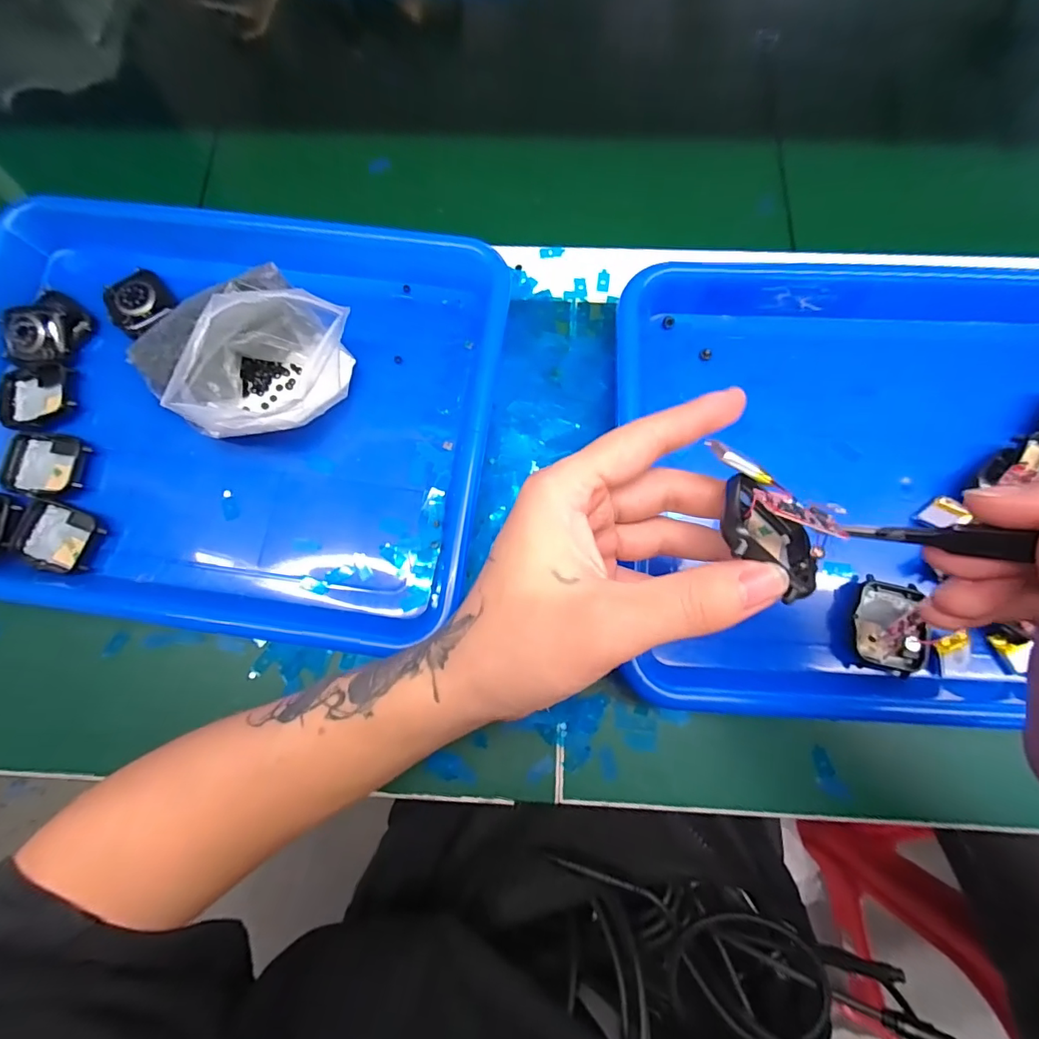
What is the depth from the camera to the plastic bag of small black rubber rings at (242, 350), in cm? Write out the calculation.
Opposite edges: (128, 359), (354, 359)
Real size parallel to the image plane ≈ 12.5 cm
Size in the image = 354 - 128 = 226 px
Focal length ≈ 490 px
Distance = focal length × real size / size in the image = 490 × 12.5 / 226 = 27.1 cm
